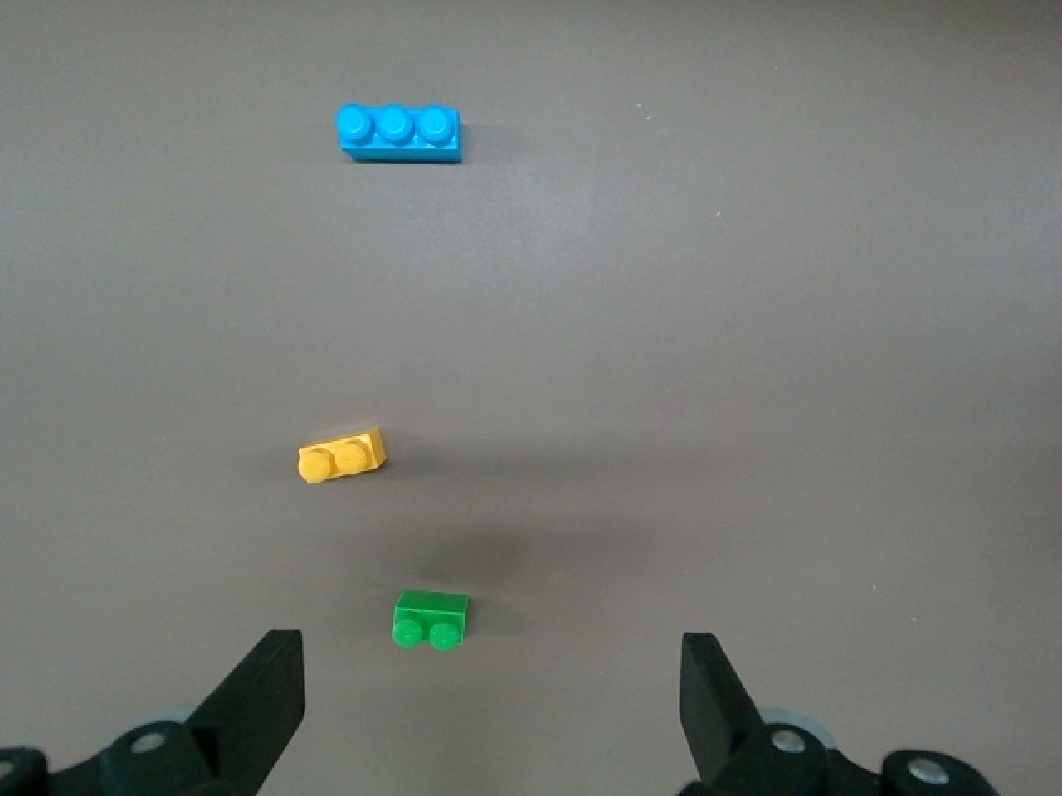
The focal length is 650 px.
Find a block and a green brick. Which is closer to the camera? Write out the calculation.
Block: pixel (395, 133), depth: about 50.2 cm
Green brick: pixel (433, 617), depth: about 56.4 cm
Depths: 50.2 < 56.4
Answer: block
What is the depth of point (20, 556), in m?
0.59
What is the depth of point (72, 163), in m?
0.54
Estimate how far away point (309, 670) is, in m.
0.61
